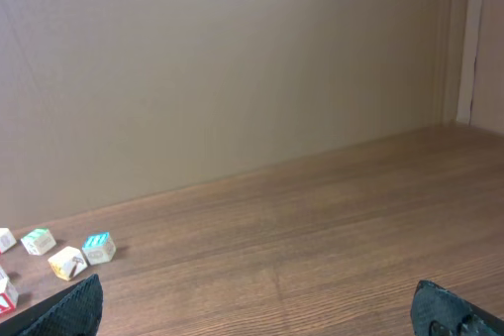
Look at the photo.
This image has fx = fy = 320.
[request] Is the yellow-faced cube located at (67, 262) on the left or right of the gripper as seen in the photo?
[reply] left
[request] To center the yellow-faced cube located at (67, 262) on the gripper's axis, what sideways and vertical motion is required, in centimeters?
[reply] left 25.4 centimeters, then down 20.7 centimeters
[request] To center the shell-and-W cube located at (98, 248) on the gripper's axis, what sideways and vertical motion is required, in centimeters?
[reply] left 22.2 centimeters, then down 20.1 centimeters
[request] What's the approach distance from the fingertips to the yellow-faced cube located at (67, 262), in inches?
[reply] 10.5 inches
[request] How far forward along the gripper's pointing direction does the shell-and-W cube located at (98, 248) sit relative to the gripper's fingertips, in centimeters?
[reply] 28.8 centimeters
